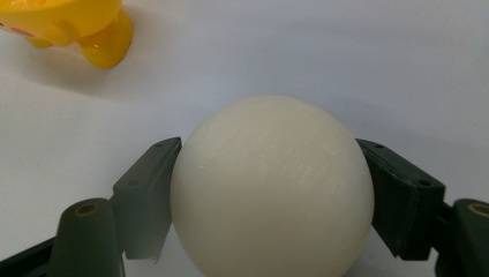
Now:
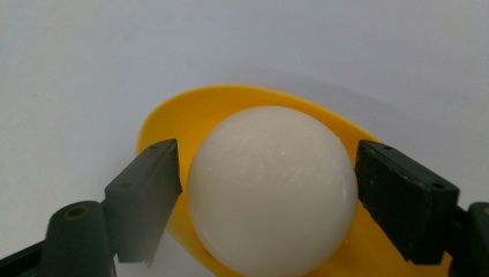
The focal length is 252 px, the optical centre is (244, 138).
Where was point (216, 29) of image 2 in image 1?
out of view
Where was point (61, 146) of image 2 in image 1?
out of view
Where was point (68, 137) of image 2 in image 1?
out of view
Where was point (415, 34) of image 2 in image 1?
out of view
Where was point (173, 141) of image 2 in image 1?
on the gripper
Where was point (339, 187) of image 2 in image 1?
moved
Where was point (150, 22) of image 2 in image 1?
out of view
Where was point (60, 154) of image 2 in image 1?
out of view
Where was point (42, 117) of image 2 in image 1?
out of view
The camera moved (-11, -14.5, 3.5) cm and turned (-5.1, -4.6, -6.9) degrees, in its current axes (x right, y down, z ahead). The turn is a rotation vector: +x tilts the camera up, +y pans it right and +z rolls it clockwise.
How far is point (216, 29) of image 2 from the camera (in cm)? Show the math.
Match in image 1: out of view, so can't triangulate
Estimated depth ≈ 18.6 cm
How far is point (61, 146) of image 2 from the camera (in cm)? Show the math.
Match in image 1: out of view, so can't triangulate
Estimated depth ≈ 18.5 cm
